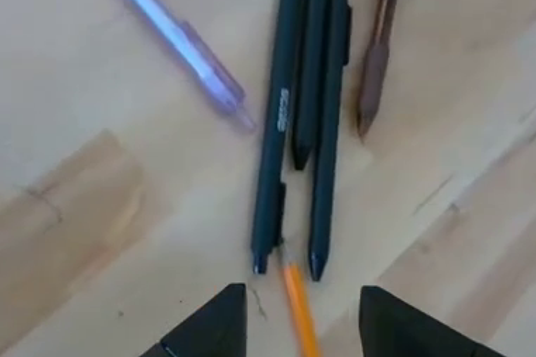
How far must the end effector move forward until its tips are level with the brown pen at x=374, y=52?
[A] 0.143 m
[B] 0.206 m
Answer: [A] 0.143 m
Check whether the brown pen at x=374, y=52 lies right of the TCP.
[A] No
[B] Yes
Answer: [B] Yes
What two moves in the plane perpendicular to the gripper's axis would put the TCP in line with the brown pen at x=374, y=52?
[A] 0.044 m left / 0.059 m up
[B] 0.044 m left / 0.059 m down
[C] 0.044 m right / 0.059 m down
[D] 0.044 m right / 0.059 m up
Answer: [D] 0.044 m right / 0.059 m up
